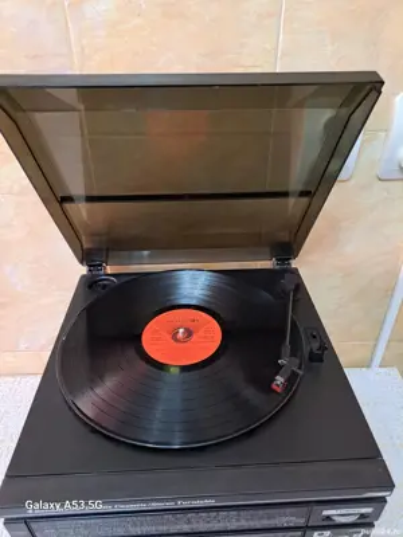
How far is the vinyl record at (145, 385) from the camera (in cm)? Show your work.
Endpoints: (56, 370), (302, 370)
Physical size ~ 31.8 cm
Size in the image = 302 - 56 = 246 px
Focal length ~ 370 px
Distance from the camera = focal length * physical size / size in the image = 370 * 31.8 / 246 = 47.8 cm
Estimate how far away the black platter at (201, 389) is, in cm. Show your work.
Endpoints: (58, 376), (299, 377)
Physical size ~ 31.2 cm
Size in the image = sqrt((299 - 58)**2 + (377 - 376)**2) = 241 px
Distance from the camera = focal length * physical size / size in the image = 370 * 31.2 / 241 = 47.9 cm
